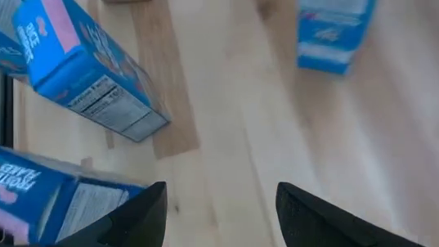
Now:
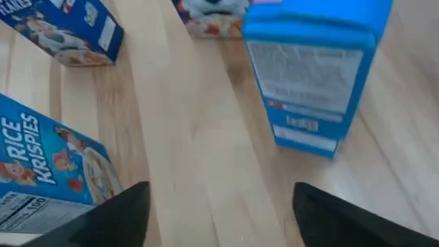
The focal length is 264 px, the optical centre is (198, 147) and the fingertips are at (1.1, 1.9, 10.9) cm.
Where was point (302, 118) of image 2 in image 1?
[328, 27]
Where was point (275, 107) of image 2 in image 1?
[308, 18]
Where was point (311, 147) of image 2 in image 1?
[328, 63]
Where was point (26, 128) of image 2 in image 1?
[100, 36]
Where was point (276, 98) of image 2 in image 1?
[312, 7]
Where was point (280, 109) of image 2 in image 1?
[312, 19]
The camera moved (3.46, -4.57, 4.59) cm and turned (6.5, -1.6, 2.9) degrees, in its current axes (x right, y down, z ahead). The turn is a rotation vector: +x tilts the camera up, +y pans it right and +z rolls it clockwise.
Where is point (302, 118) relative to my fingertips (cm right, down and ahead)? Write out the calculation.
Match in image 1: (328, 27)
Lens distortion: small
Corrected for the turn = (328, 27) rotated by (-6.5, 1.6, -2.9) degrees = (326, 54)
Disparity in y = 54 - 118 = -64 px
Pixels from centre = 54 - 147 = -93 px
Depth = (focal length * move down - pixels from centre * move ahead) / disparity = (264 * (-4.57) - (-93) * 4.59) / (-64) = (-1206.48 - (-426.87)) / (-64) = -779.61 / (-64) = 12.2 cm
Right of the camera = (x - centre x) * depth / focal length = (302 - 198) * 12.2 / 264 = 4.8 cm
Down from the camera = (y - centre y) * depth / focal length = (118 - 147) * 12.2 / 264 = -1.3 cm
Offset = (right, down, depth) - fingertips = (4.8, -1.3, 12.2) - (1.1, 1.9, 10.9) = (3.7, -3.2, 1.3) cm
Would closing now pinch that exact spot? no
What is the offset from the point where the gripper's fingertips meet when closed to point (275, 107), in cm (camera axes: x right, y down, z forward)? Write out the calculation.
Match in image 1: (308, 18)
Lens distortion: small
Corrected for the turn = (308, 18) rotated by (-6.5, 1.6, -2.9) degrees = (305, 47)
Disparity in y = 47 - 107 = -60 px
Pixels from centre = 47 - 147 = -100 px
Depth = (focal length * move down - pixels from centre * move ahead) / disparity = (264 * (-4.57) - (-100) * 4.59) / (-60) = (-1206.48 - (-459)) / (-60) = -747.48 / (-60) = 12.5 cm
Right of the camera = (x - centre x) * depth / focal length = (275 - 198) * 12.5 / 264 = 3.6 cm
Down from the camera = (y - centre y) * depth / focal length = (107 - 147) * 12.5 / 264 = -1.9 cm
Offset = (right, down, depth) - fingertips = (3.6, -1.9, 12.5) - (1.1, 1.9, 10.9) = (2.5, -3.8, 1.6) cm
Would closing now pinch that exact spot? no
